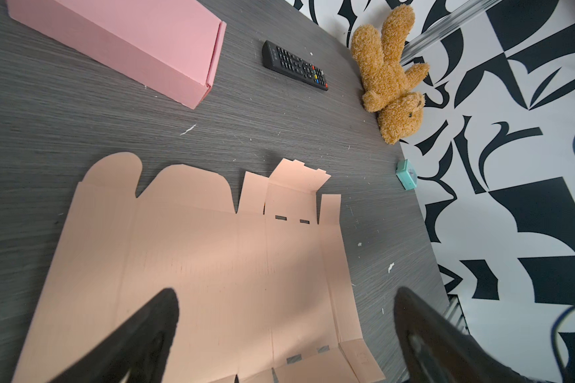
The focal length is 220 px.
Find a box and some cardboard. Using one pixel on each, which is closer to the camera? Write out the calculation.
Box: at (145, 29), depth: about 20.7 cm
Cardboard: at (253, 270), depth: about 25.5 cm
Comparison: 20.7 < 25.5
Closer: box
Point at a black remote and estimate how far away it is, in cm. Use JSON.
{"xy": [287, 64], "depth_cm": 37.9}
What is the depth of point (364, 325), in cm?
35.4
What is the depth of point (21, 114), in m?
0.17
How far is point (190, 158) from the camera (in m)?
0.24
